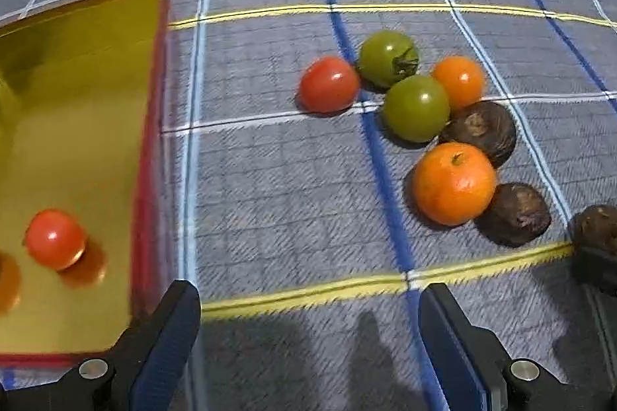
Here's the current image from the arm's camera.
In this shot, the vertical image direction of the mandarin with respect to the red tomato at (329, 84) is down.
Measured against the mandarin, the gold-lined red tin at (55, 131) falls to the left in the image.
Which way the mandarin moves to reach the red tomato at (329, 84), left or right in the image: left.
